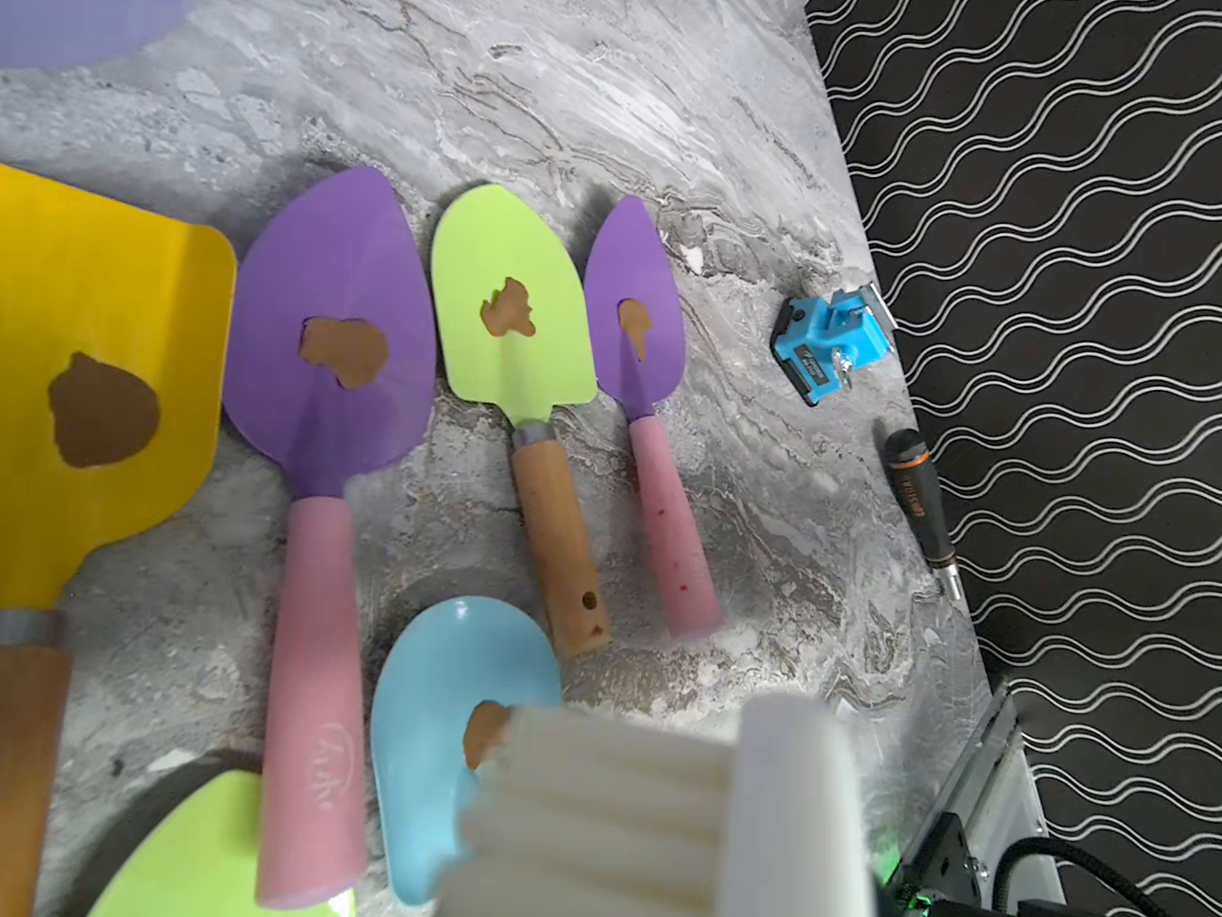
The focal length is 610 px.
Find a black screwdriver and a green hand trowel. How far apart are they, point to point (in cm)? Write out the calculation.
Black screwdriver: at (913, 475), depth ~ 51.8 cm
Green hand trowel: at (511, 307), depth ~ 27.3 cm
Gap in the image plane ~ 28.5 cm
Depth gap = 51.8 - 27.3 = 24.5 cm
Total distance = sqrt(gap in the image plane**2 + depth gap**2) = sqrt(28.5**2 + 24.5**2) = 37.6 cm
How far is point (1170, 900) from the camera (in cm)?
56.0
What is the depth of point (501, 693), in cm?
23.0
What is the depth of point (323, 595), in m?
0.18
